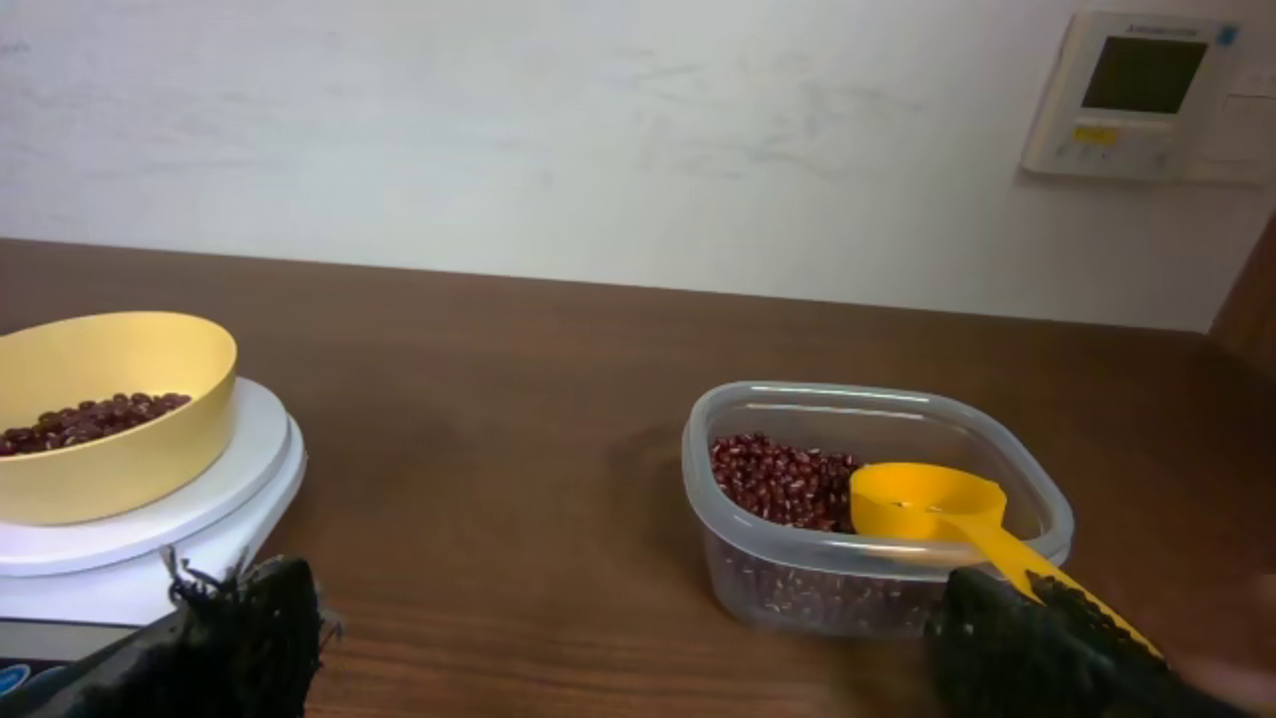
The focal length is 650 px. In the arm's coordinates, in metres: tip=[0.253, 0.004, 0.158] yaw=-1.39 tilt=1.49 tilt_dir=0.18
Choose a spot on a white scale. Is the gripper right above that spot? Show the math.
White scale: pixel (86, 579)
Going straight down, the gripper lands: below the image
Error right in the image ~ -0.217 m
Error up in the image ~ 0.118 m
Image right, in the arm's axes = (cos(yaw), sin(yaw)) = (cos(-1.39), sin(-1.39)) = (0.180, -0.984)
Image up, in the arm's axes = (-sin(yaw), cos(yaw)) = (0.984, 0.180)
Move = error right * image right + error up * image up = -0.217 * (0.180, -0.984) + 0.118 * (0.984, 0.180) = (0.077, 0.235) m
Goal = tip + move = (0.253, 0.004) + (0.077, 0.235) = (0.330, 0.239) m
Distance to move = sqrt(0.077**2 + 0.235**2) = 0.247 m
Lined up (within 0.02 m)? 0.247 >= 0.02, so no
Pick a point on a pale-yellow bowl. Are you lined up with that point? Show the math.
Pale-yellow bowl: pixel (152, 352)
Going straight down, the gripper lands: below the image
Error right in the image ~ -0.247 m
Error up in the image ~ 0.225 m
Image right, in the arm's axes = (cos(yaw), sin(yaw)) = (cos(-1.39), sin(-1.39)) = (0.180, -0.984)
Image up, in the arm's axes = (-sin(yaw), cos(yaw)) = (0.984, 0.180)
Move = error right * image right + error up * image up = -0.247 * (0.180, -0.984) + 0.225 * (0.984, 0.180) = (0.177, 0.284) m
Goal = tip + move = (0.253, 0.004) + (0.177, 0.284) = (0.430, 0.288) m
Distance to move = sqrt(0.177**2 + 0.284**2) = 0.335 m
Lined up (within 0.02 m)? 0.335 >= 0.02, so no
